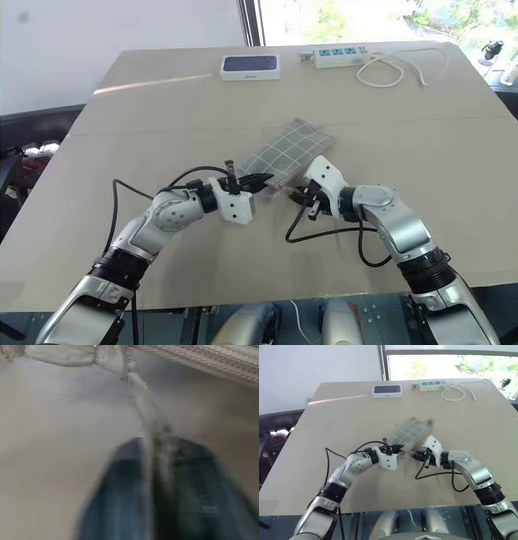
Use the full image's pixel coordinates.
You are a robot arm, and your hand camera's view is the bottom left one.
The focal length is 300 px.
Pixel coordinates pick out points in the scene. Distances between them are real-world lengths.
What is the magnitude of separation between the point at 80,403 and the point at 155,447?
58mm

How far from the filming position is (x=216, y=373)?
8.7 cm

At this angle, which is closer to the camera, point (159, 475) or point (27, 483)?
point (159, 475)

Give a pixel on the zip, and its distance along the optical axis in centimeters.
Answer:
(252,362), 8.2 centimeters

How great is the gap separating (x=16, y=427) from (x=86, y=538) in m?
0.084

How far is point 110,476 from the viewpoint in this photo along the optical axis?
0.251ft

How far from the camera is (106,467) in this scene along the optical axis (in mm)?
112

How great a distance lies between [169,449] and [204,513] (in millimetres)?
24

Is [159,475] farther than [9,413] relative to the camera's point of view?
No

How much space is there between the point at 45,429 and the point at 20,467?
19 mm

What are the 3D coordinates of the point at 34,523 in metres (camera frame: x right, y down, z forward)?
(-0.033, 0.028, 0.108)

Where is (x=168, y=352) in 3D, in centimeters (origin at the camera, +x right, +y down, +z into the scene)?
(1.1, -2.6, 8.6)

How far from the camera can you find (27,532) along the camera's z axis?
0.107 m

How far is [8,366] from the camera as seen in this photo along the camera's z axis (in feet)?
0.501

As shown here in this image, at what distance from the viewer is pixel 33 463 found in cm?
12.0

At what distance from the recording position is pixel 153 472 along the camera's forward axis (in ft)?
0.261

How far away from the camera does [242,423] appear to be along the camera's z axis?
0.107 meters
